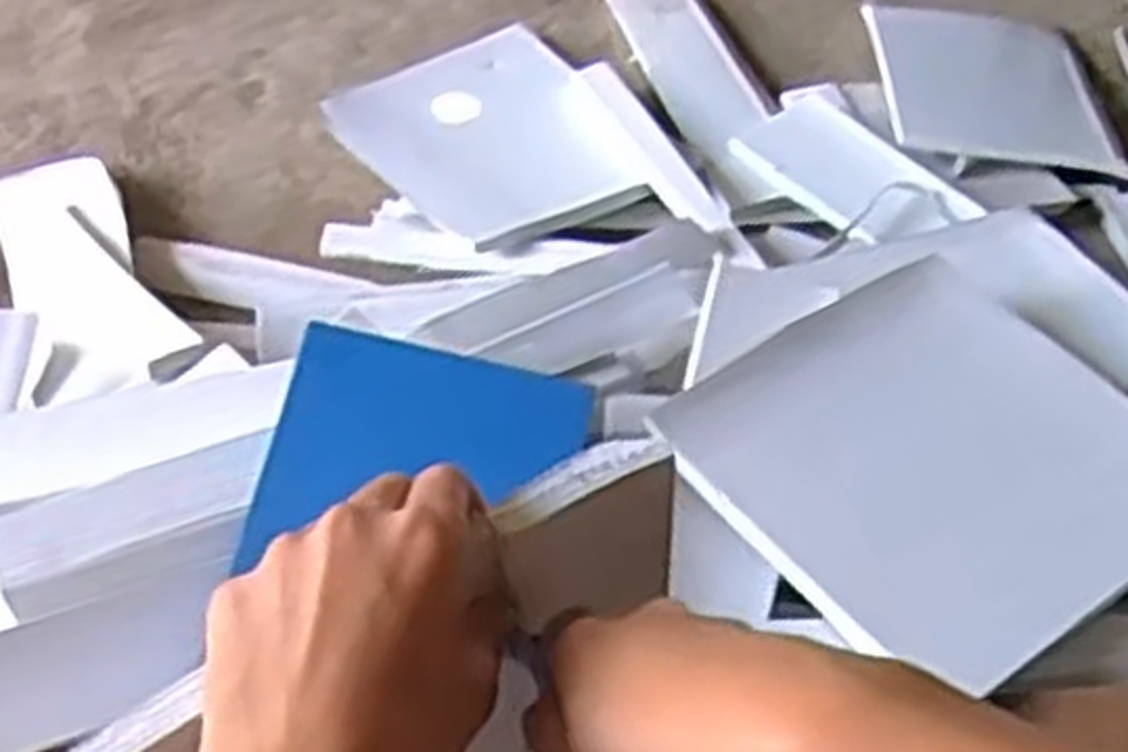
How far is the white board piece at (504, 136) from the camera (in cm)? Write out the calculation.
Edge pixels: (322, 104), (647, 188)
True size: about 23.6 cm
Size in pixels = sqrt((647 - 322)^2 + (188 - 104)^2) = 336 px
Focal length: about 1470 px
Depth = focal length * true size / size in pixels = 1470 * 23.6 / 336 = 103.2 cm
